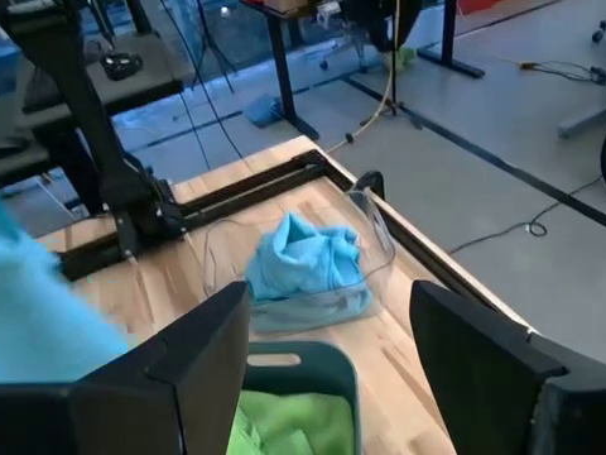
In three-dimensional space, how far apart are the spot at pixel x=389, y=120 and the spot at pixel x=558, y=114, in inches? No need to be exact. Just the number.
40
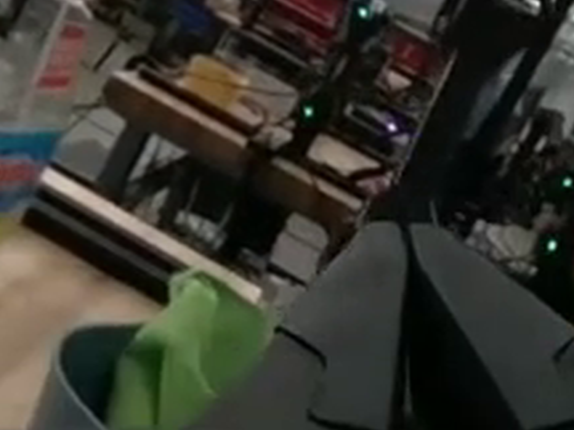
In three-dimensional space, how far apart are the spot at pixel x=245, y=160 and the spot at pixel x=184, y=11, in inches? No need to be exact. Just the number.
159
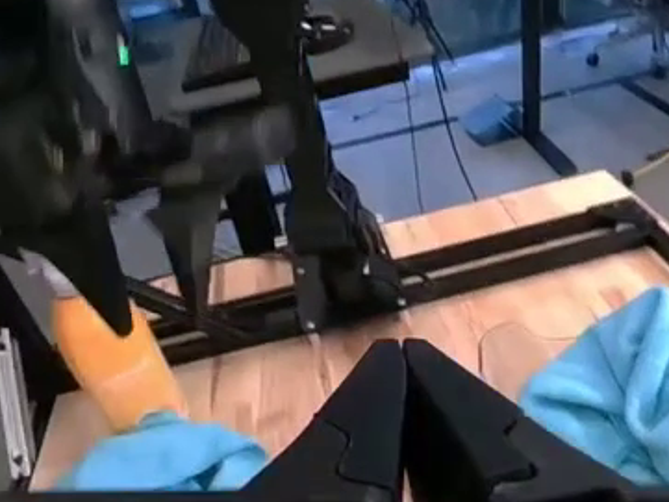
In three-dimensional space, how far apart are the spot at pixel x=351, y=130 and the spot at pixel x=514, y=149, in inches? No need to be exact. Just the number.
35
